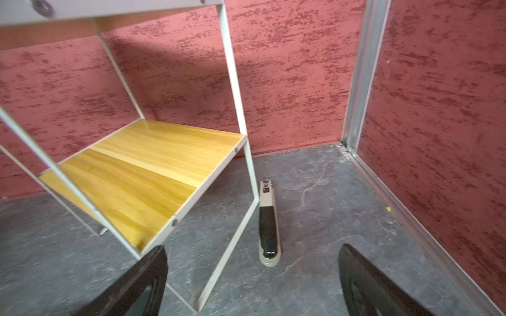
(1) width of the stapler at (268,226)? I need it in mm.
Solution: 30
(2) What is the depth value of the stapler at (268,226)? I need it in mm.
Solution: 277
